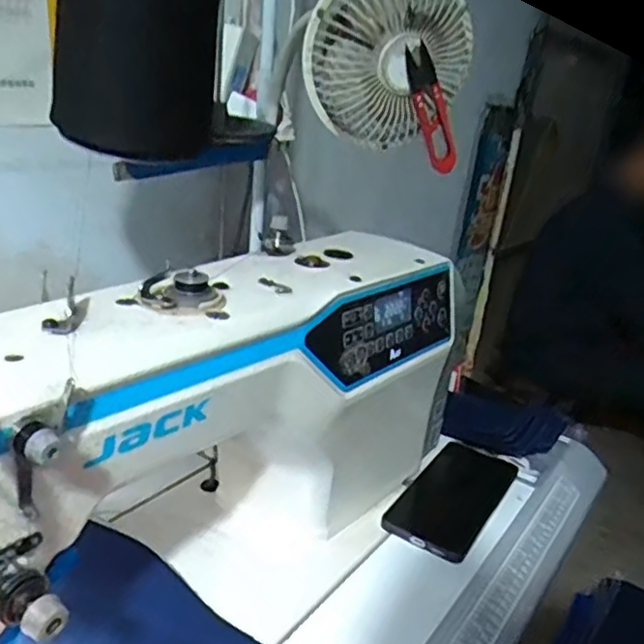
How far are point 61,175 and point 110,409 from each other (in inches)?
21.09

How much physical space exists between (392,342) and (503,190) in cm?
154.3

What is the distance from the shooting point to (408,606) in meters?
0.503

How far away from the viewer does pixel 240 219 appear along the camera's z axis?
3.387ft

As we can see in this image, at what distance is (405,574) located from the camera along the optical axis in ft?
1.731

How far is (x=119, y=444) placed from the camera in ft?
1.060

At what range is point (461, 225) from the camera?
202.1 cm

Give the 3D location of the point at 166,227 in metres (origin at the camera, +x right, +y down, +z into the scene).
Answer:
(-0.234, -0.142, 0.976)

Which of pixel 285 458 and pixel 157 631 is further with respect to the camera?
pixel 285 458

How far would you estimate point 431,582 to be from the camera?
1.679ft

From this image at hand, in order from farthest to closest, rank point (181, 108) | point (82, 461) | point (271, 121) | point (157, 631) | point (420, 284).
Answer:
1. point (271, 121)
2. point (181, 108)
3. point (420, 284)
4. point (157, 631)
5. point (82, 461)

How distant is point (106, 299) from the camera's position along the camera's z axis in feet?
1.227

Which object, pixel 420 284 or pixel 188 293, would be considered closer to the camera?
pixel 188 293

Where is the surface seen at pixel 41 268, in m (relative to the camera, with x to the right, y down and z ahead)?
(-0.352, -0.067, 0.813)

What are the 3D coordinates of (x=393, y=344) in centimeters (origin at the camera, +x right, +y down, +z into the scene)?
(5.5, 1.7, 49.9)

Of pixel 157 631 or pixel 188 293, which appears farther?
pixel 157 631

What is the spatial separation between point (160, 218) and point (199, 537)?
56.1 centimetres

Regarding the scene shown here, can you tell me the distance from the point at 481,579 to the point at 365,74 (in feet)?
1.295

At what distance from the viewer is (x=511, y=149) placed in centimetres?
178.0

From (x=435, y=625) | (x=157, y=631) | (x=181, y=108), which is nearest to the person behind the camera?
(x=157, y=631)

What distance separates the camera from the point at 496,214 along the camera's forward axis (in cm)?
196.5

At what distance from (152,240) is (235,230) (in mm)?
138

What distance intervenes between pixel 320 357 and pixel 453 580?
0.219 meters
